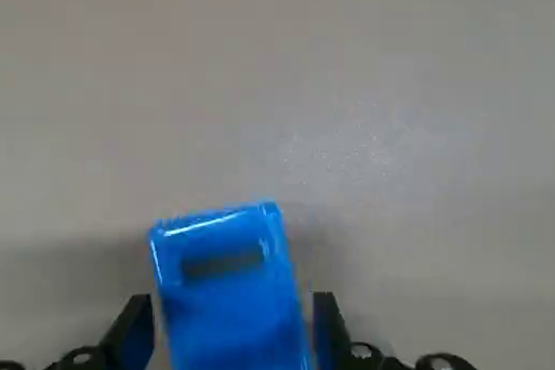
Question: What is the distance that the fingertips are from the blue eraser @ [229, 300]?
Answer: 6 mm.

